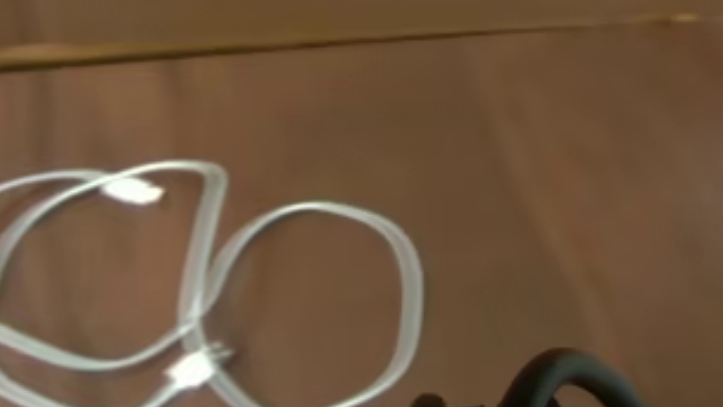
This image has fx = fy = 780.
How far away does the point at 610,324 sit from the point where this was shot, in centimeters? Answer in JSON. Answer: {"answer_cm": 41.5}
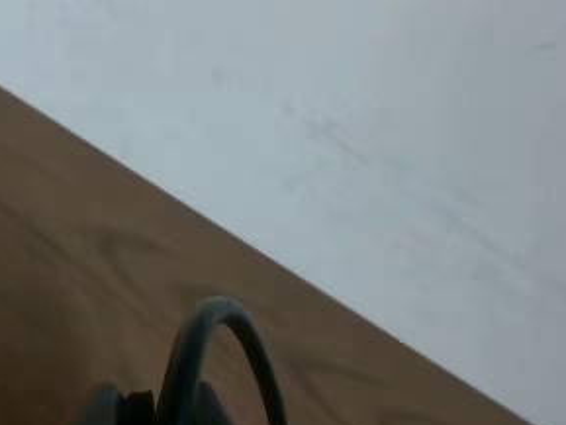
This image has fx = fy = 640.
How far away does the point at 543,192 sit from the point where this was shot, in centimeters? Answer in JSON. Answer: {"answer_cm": 55.3}
